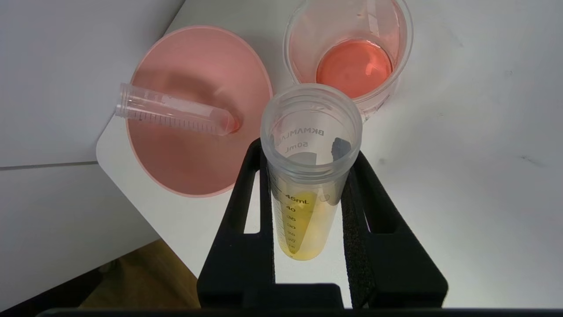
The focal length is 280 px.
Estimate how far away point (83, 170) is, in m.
0.40
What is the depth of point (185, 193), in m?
0.25
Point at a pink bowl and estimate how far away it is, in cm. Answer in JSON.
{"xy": [202, 66], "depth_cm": 29.5}
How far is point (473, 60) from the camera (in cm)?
24.7
